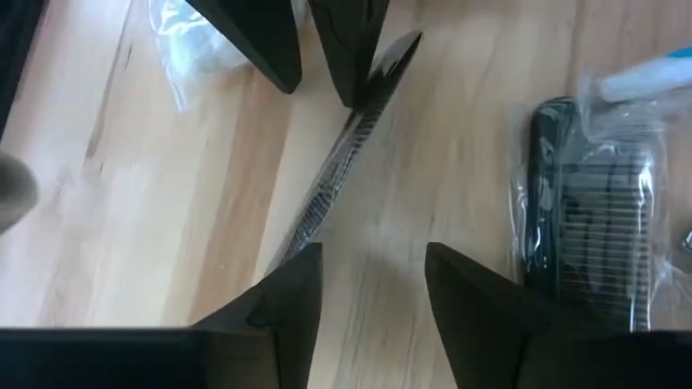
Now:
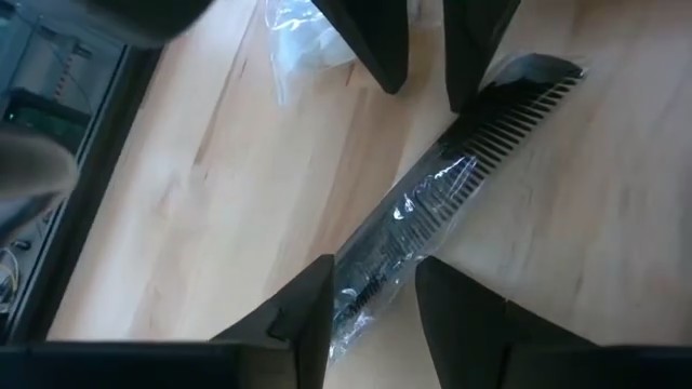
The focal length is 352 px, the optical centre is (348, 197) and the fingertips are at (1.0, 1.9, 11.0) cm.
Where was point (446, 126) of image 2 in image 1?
[343, 120]
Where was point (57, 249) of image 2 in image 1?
out of view
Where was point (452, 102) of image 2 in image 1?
[342, 98]
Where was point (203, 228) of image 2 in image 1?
[102, 223]
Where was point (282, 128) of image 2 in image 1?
[181, 125]
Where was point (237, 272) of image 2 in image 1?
[142, 268]
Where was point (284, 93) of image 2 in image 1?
[183, 98]
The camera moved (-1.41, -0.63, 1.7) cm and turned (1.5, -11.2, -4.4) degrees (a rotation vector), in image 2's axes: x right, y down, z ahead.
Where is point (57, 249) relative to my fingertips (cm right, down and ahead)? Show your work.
Same point in image 1: out of view, so can't triangulate
Depth: about 24.7 cm
Right of the camera: about -20.7 cm
Down from the camera: about 3.6 cm
Offset = (right, down, depth) - fingertips = (-20.7, 3.6, 24.7) - (1.0, 1.9, 11.0) = (-21.7, 1.7, 13.7) cm
Is that point where the fingertips would close? no
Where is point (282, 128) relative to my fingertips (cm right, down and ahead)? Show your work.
Same point in image 1: (181, 125)
Lens distortion: small, but the point shifts too little to triangulate reliably
Depth: about 16.1 cm
Right of the camera = (x - centre x) * depth / focal length = (282 - 348) * 16.1 / 352 = -3.0 cm
Down from the camera = (y - centre y) * depth / focal length = (128 - 197) * 16.1 / 352 = -3.2 cm
Offset = (right, down, depth) - fingertips = (-3.0, -3.2, 16.1) - (1.0, 1.9, 11.0) = (-4.0, -5.1, 5.1) cm
Is that point where the fingertips would close? no
